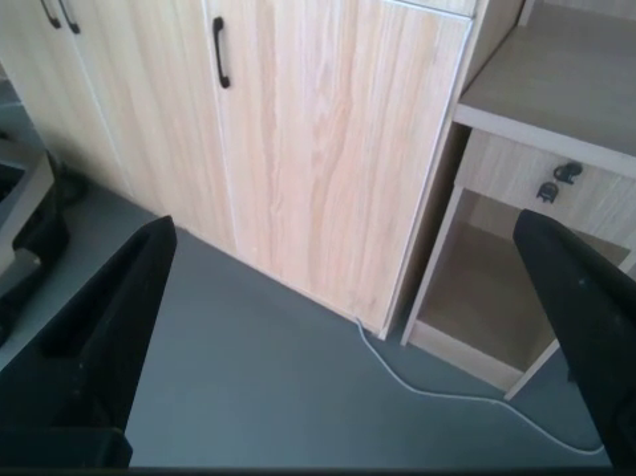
Now determine: the surface at column 595, row 389 or the cabinet at column 316, row 133, which is farther from the camera?
the cabinet at column 316, row 133
Would the grey floor at column 237, row 371 be more than 1700 mm from the camera in this shot?
no
the surface at column 436, row 398 or the surface at column 235, row 281 nearer to camera
the surface at column 436, row 398
